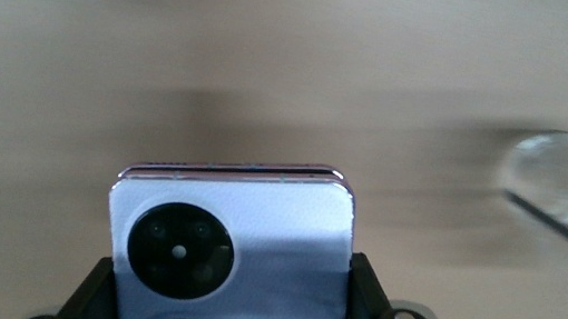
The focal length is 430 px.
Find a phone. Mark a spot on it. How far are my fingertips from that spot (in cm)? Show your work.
Where the fingertips would meet: at (233, 267), depth ~ 16.4 cm
Phone: at (233, 252), depth ~ 13.2 cm
Ahead = object depth - fingertip depth = 13.2 - 16.4 = -3.2 cm
Right of the fingertips ~ 0.2 cm
Down from the fingertips ~ -1.6 cm
Total distance = sqrt(ahead**2 + right**2 + down**2) = sqrt((-3.2)**2 + 0.2**2 + (-1.6)**2) = 3.6 cm
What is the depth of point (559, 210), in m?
0.27
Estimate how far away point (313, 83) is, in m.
0.25
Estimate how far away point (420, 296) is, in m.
0.29
